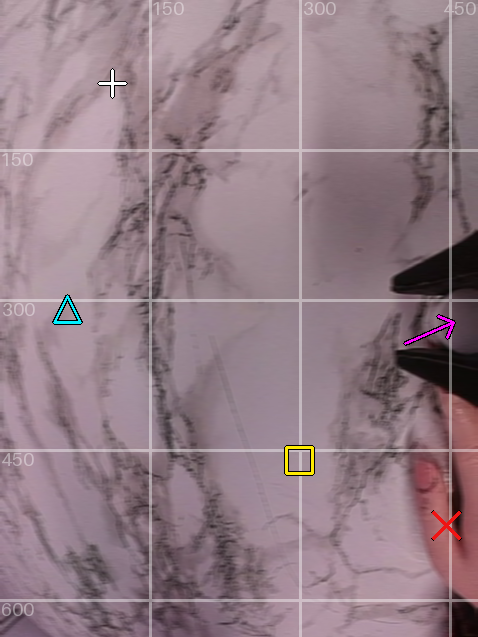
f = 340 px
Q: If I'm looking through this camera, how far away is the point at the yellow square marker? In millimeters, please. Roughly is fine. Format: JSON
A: {"estimate_mm": 164}
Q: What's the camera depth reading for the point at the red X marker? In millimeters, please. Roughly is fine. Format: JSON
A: {"estimate_mm": 123}
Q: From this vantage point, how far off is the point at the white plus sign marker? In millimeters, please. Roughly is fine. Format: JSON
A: {"estimate_mm": 162}
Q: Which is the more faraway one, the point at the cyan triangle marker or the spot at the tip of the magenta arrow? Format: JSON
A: {"estimate": "point at the cyan triangle marker"}
